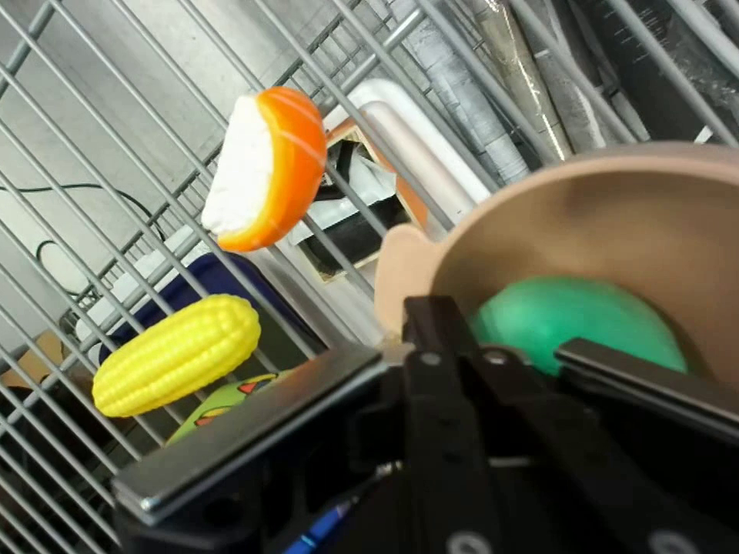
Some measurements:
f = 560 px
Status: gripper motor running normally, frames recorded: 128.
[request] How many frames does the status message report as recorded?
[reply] The status message reports 128 frames recorded.
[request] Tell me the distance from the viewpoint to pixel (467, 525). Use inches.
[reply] 2.8 in.
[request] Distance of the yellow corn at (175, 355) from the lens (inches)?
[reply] 8.3 in.
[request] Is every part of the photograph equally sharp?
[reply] No, the green object and parts of the gripper appear blurrier than the wire rack.
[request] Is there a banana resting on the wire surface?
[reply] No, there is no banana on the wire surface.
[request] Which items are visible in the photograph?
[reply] Toy corn, a toy orange piece, a bowl, a green object, a wire rack and a gripper.
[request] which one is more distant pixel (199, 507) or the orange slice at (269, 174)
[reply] The orange slice at (269, 174).
